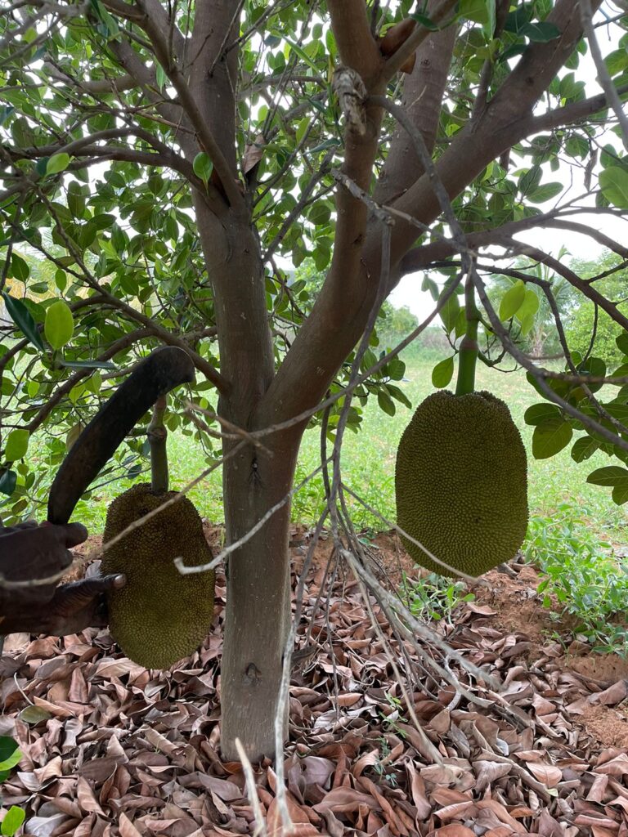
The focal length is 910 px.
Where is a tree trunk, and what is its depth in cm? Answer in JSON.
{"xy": [250, 494], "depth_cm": 187.7}
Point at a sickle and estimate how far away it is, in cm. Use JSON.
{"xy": [114, 426], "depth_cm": 148.9}
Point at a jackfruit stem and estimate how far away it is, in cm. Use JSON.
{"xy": [468, 344], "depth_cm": 168.4}
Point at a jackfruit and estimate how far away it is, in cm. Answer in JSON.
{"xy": [462, 483], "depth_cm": 169.5}
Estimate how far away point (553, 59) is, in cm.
147.3
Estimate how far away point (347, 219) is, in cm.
138.3
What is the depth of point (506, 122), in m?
1.50
